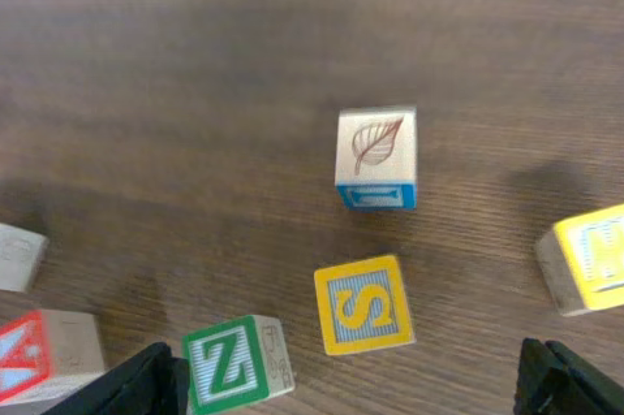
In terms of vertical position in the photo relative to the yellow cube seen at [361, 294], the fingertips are further down.
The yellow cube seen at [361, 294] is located 55 mm from the end effector's fingertips.
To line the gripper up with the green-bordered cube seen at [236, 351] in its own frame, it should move 34 mm left and 37 mm down.
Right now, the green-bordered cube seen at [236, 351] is 68 mm from the gripper tips.
